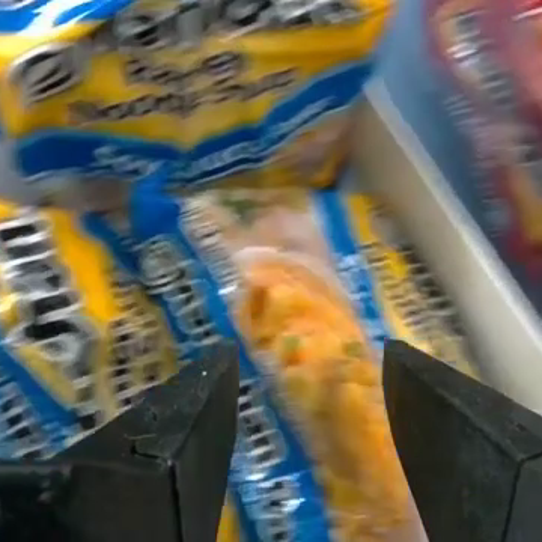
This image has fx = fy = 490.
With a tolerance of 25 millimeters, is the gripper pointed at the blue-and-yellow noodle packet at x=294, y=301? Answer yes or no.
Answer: yes
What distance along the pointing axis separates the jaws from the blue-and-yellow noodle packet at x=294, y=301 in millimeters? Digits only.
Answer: 10
